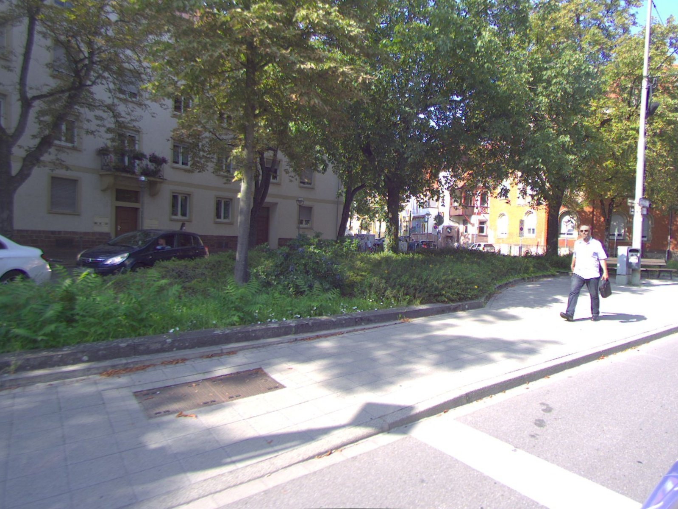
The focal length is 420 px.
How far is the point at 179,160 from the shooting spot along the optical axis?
2567cm

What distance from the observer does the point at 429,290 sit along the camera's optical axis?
7800 millimetres

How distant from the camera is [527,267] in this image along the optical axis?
47.1ft

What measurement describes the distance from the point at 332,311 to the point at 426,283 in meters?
2.17

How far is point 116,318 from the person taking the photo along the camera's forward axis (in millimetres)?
4906

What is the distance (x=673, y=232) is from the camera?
121ft

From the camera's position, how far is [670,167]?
1905 centimetres

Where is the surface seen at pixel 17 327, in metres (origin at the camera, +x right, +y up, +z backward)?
(-3.13, -0.68, -4.23)

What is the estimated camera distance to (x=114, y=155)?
22.3 meters

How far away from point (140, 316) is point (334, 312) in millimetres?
2770

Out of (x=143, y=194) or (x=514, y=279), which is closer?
(x=514, y=279)

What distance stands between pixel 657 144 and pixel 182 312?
68.3 ft

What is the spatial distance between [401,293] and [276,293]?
2216mm

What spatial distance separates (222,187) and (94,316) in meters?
24.0

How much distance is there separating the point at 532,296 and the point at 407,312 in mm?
4367

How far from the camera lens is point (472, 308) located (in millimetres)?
7876

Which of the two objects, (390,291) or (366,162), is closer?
(390,291)

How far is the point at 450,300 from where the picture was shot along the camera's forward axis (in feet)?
25.6

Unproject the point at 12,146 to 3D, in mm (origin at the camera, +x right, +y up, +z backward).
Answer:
(-11458, 3664, -15168)

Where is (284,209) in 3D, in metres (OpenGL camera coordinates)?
(-3.95, 3.19, -31.28)

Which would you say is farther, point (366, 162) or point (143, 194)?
point (143, 194)

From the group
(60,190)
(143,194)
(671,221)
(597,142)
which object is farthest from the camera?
(671,221)

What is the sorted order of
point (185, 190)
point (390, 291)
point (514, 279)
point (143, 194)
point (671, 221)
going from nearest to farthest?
point (390, 291) → point (514, 279) → point (143, 194) → point (185, 190) → point (671, 221)
